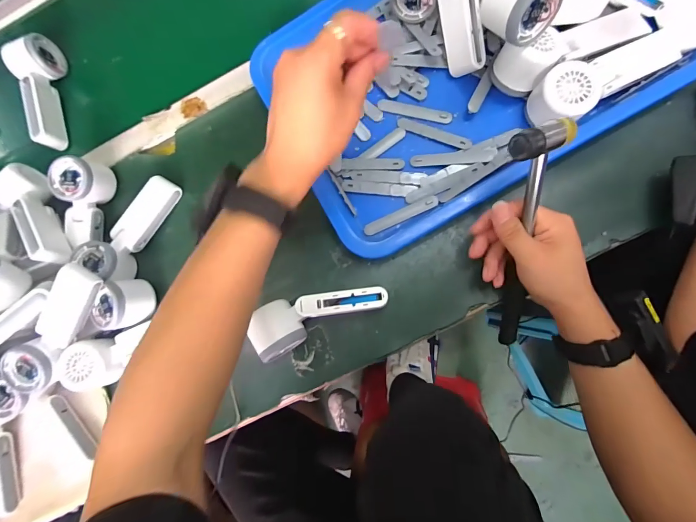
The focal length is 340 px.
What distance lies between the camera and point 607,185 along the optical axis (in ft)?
1.274

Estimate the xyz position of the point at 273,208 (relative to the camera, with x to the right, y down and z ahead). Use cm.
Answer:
(-5.6, -4.0, 25.8)

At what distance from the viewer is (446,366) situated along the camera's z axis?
45.36 inches

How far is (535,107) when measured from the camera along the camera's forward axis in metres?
0.385

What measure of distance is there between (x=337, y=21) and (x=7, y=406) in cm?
59.4

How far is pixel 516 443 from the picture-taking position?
1.089m

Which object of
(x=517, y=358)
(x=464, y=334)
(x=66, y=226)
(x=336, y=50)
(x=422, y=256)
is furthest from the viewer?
(x=464, y=334)

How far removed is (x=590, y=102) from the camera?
1.142 ft

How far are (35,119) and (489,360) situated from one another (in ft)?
3.973

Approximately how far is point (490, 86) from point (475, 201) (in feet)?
0.479

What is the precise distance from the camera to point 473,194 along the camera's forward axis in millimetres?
391

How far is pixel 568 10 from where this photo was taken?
0.393m

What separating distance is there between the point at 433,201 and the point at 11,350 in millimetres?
543

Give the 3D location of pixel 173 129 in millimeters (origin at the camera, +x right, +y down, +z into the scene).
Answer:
(-252, -190, 488)

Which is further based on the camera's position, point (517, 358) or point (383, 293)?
point (517, 358)

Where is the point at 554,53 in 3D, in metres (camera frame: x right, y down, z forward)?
(0.219, -0.221, 0.359)

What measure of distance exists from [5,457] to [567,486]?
128.9 centimetres

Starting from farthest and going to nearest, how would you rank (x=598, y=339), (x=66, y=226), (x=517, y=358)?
(x=517, y=358), (x=66, y=226), (x=598, y=339)

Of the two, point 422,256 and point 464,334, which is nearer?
point 422,256

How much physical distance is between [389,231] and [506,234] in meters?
0.139

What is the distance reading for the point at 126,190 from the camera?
1.612ft

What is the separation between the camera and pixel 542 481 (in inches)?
40.71

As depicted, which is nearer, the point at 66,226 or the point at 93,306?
the point at 93,306
